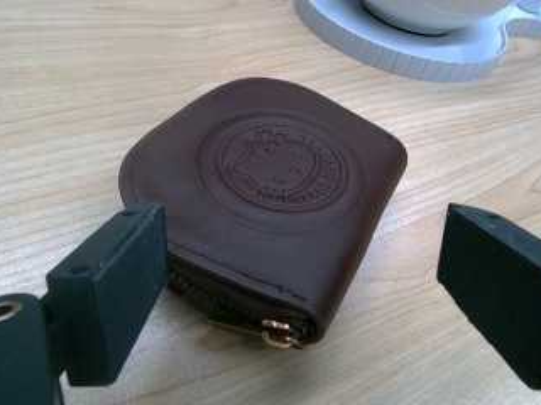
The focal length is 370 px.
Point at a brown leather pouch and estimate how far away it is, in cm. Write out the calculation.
Position in the image: (269, 171)
Endpoints: (137, 144), (364, 254)
Size in pixels = √((364 - 137)² + (254 - 144)²) = 252 px
True size ≈ 8.6 cm
Depth = focal length × true size / size in pixels = 370 × 8.6 / 252 = 12.6 cm
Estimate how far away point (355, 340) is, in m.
0.130
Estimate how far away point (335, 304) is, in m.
0.110
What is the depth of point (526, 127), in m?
0.235
